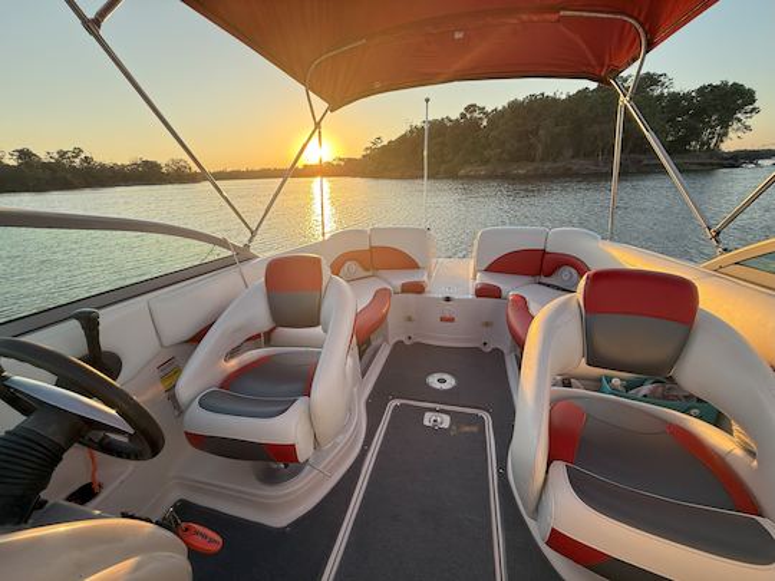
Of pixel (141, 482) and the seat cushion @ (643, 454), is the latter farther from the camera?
No.
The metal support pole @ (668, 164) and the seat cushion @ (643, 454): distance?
Approx. 117.1 cm.
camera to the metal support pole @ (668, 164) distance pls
Approx. 152.1 cm.
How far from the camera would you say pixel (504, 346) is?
Approx. 183.9 cm.
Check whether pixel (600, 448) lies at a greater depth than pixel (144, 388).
No.
